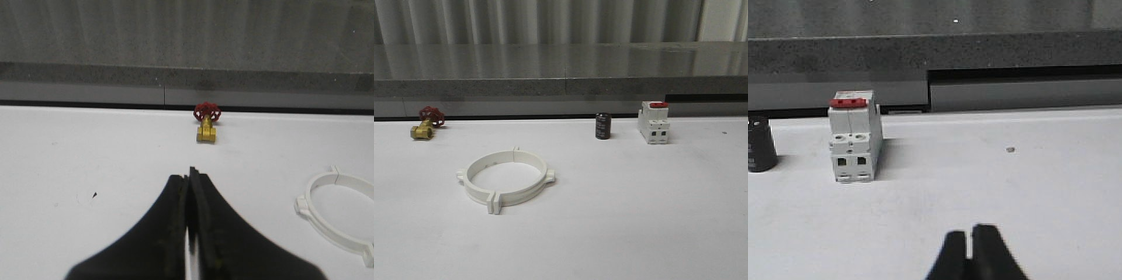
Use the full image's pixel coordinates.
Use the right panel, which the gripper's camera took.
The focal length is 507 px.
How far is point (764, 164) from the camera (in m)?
0.482
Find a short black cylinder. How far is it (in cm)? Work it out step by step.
Location: (757, 144)
Edges: (748, 116), (764, 171)
Apparent size = √((764 - 748)² + (171 - 116)²) = 57 px
Physical size ≈ 5.3 cm
Distance from the camera = focal length × physical size / apparent size = 507 × 5.3 / 57 = 47.1 cm
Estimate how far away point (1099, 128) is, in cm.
54.2
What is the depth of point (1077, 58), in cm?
54.5
